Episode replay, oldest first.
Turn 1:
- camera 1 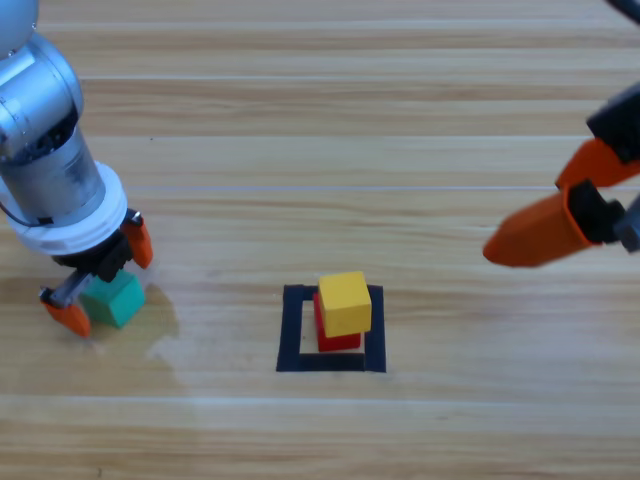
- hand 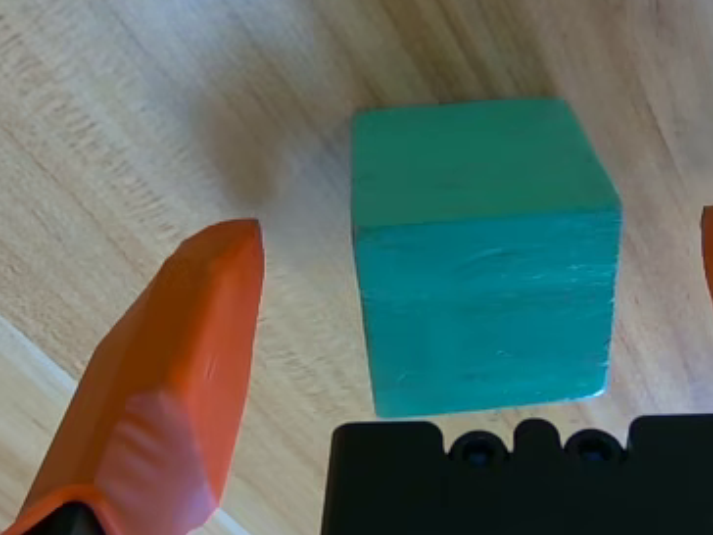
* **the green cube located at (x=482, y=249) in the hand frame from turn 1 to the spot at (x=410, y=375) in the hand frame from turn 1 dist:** 1.1 in.
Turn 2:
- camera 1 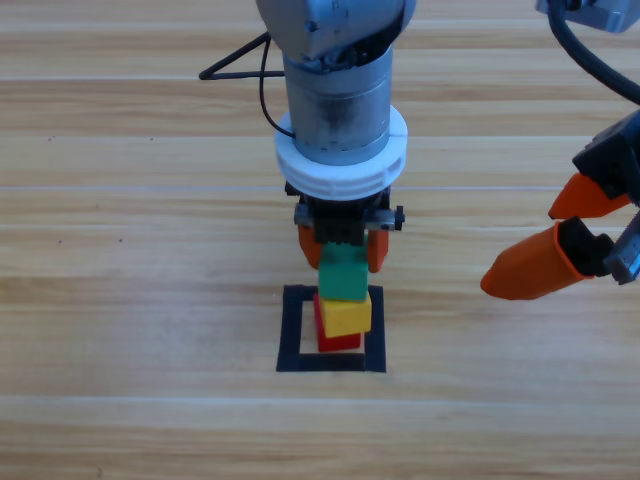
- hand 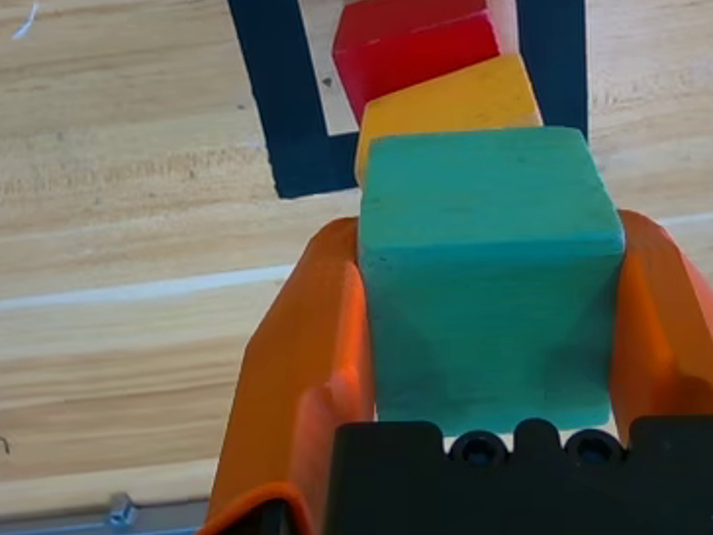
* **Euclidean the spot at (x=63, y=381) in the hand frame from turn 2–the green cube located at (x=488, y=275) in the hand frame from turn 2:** 9.3 in.
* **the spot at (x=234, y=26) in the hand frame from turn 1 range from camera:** 5.3 in.
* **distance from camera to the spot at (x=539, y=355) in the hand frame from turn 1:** 5.0 in.
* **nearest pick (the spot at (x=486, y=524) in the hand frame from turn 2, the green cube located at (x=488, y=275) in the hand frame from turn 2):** The spot at (x=486, y=524) in the hand frame from turn 2.
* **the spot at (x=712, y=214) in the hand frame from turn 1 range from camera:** 5.2 in.
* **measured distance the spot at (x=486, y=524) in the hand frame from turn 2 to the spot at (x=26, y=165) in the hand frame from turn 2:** 8.9 in.
